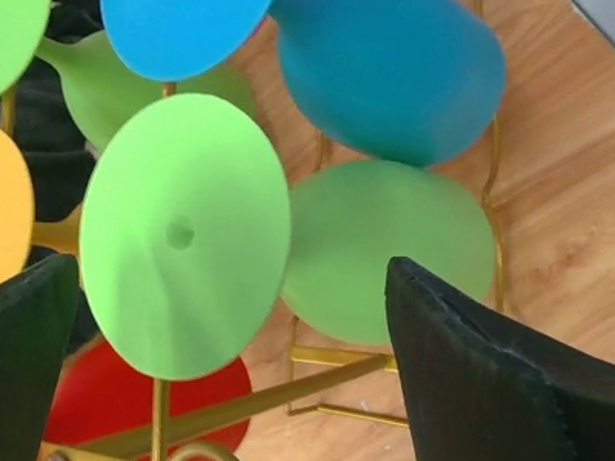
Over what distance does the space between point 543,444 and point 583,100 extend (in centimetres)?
40.4

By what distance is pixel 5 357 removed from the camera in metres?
0.10

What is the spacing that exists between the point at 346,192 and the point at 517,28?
29.1 cm

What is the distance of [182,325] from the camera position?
15.2 centimetres

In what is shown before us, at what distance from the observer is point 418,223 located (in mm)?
240

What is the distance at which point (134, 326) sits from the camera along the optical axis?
0.526ft

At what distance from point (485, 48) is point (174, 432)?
20.0cm

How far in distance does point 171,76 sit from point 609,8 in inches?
15.33

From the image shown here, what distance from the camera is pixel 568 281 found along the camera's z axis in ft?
1.39

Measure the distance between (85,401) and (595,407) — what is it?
24.5cm

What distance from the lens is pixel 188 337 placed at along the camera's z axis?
151 mm

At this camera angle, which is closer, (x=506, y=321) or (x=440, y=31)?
(x=506, y=321)

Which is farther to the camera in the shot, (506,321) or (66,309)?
(66,309)

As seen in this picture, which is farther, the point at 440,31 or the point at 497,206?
the point at 497,206

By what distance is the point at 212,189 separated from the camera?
152 mm

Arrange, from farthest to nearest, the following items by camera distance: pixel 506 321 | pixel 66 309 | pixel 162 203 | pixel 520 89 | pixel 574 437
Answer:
1. pixel 520 89
2. pixel 162 203
3. pixel 66 309
4. pixel 506 321
5. pixel 574 437

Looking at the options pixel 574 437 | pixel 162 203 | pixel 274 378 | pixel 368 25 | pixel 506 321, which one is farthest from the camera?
pixel 274 378

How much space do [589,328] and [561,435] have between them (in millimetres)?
382

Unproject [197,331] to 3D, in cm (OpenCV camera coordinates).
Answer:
(-2.8, 2.5, 15.0)

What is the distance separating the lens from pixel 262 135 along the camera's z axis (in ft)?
0.48

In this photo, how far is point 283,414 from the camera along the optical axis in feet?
1.73

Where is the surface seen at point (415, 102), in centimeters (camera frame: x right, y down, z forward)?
(4.3, -5.1, 24.0)

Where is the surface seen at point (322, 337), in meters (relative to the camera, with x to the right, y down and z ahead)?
(0.011, 0.090, 0.514)
